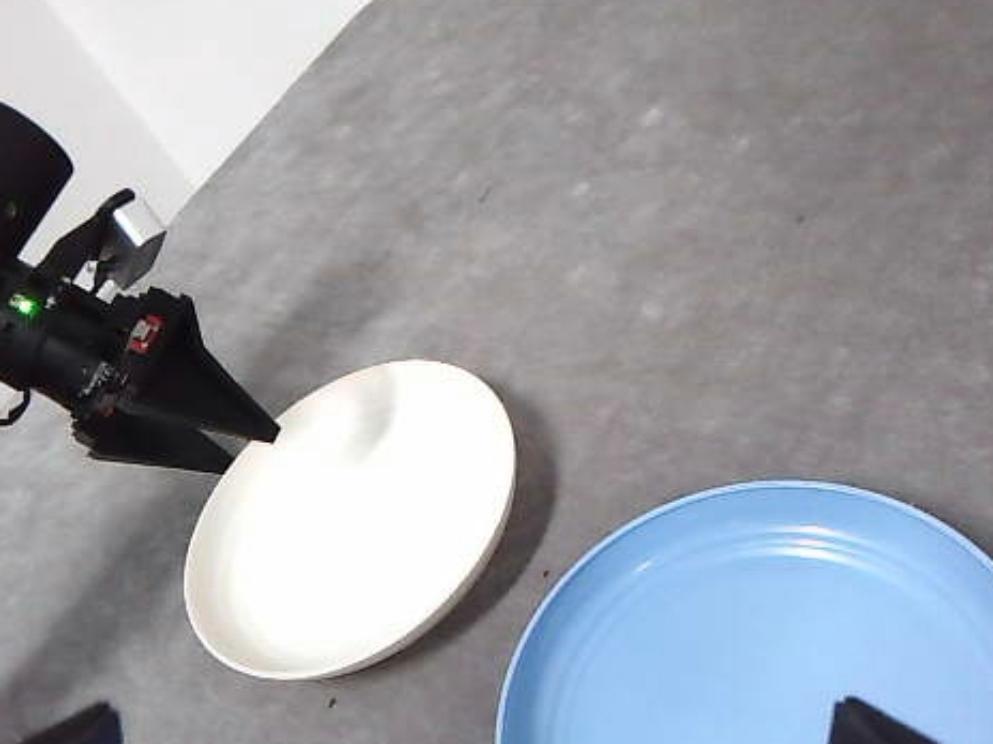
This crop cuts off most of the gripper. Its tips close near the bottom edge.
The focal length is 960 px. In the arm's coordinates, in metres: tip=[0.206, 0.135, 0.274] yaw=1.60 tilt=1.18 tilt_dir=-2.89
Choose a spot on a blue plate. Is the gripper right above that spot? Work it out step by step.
Blue plate: pixel (780, 738)
Spot straight below the gripper: below the picture
Error right in the picture ≈ 0.003 m
Error up in the picture ≈ 0.118 m
Picture right, in the arm's axes = (cos(yaw), sin(yaw)) = (cos(1.60), sin(1.60)) = (-0.029, 1.000)
Picture up, in the arm's axes = (-sin(yaw), cos(yaw)) = (-1.000, -0.029)
Move = error right × picture right + error up × picture up = 0.003 × (-0.029, 1.000) + 0.118 × (-1.000, -0.029) = (-0.118, 0.000) m
Goal = tip + move = (0.206, 0.135) + (-0.118, 0.000) = (0.088, 0.135) m
Length of the move = √((-0.118)² + 0.000²) = 0.118 m
Lined up (within 0.02 m)? 0.118 ≥ 0.02, so no
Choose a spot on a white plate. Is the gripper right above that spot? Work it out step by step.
White plate: pixel (354, 518)
Spot straight below the gripper: below the picture
Error right in the picture ≈ -0.189 m
Error up in the picture ≈ 0.290 m
Picture right, in the arm's axes = (cos(yaw), sin(yaw)) = (cos(1.60), sin(1.60)) = (-0.029, 1.000)
Picture up, in the arm's axes = (-sin(yaw), cos(yaw)) = (-1.000, -0.029)
Move = error right × picture right + error up × picture up = -0.189 × (-0.029, 1.000) + 0.290 × (-1.000, -0.029) = (-0.285, -0.197) m
Goal = tip + move = (0.206, 0.135) + (-0.285, -0.197) = (-0.079, -0.062) m
Length of the move = √((-0.285)² + (-0.197)²) = 0.346 m
Lined up (within 0.02 m)? 0.346 ≥ 0.02, so no
